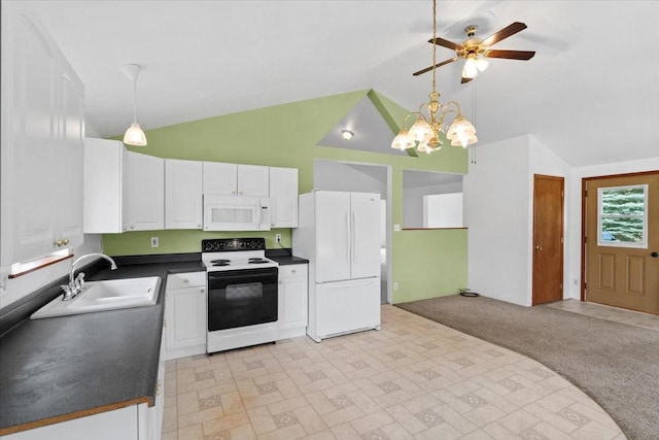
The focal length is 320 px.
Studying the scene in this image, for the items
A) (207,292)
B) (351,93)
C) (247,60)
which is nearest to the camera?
(247,60)

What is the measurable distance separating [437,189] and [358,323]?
20.7ft

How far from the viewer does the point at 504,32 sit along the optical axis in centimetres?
238

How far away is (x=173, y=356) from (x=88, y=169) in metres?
1.91

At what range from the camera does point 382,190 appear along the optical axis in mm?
9336

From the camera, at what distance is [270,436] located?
2.08 m

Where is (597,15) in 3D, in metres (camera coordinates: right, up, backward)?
(2.32, 1.76, -2.77)

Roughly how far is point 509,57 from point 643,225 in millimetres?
3945

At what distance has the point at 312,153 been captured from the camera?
4.45 m

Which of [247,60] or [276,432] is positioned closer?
[276,432]

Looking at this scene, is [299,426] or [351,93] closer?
[299,426]

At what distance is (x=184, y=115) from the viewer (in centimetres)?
347

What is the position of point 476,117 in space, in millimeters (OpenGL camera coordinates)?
(2235, 1553, -4887)

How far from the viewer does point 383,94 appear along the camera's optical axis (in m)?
4.85

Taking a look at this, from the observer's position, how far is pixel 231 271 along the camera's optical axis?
3.24 m

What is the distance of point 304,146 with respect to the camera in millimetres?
4379

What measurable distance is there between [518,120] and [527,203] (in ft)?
4.12

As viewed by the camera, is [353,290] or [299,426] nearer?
[299,426]

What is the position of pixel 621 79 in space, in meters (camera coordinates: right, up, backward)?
(3.13, 1.50, -3.44)

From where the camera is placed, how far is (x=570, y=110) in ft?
13.6

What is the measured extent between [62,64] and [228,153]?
261 centimetres

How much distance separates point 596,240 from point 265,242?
17.4 feet

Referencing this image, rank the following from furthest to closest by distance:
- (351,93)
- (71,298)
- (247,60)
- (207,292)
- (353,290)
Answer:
(351,93)
(353,290)
(207,292)
(247,60)
(71,298)
